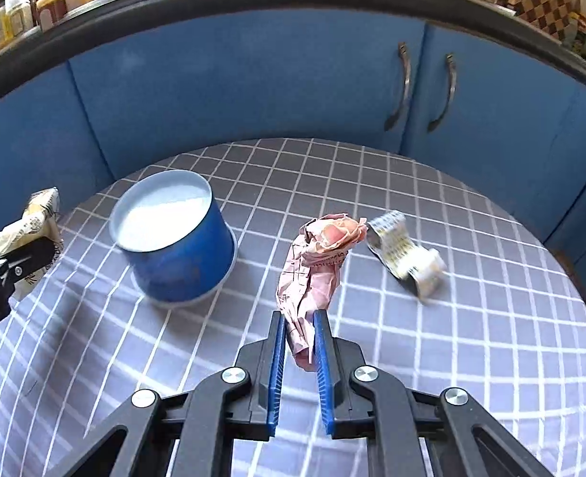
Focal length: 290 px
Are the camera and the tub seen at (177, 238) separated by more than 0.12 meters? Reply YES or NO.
YES
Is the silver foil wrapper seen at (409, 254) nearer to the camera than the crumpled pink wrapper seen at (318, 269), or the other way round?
The crumpled pink wrapper, it seems.
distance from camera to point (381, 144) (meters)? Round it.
Roughly 0.35 meters from the viewpoint.
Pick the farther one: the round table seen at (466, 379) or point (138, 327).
Point (138, 327) is deeper.
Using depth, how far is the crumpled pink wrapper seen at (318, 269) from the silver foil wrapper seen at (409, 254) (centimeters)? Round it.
Best guess: 9 centimeters.
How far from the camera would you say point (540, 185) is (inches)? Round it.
About 19 inches.
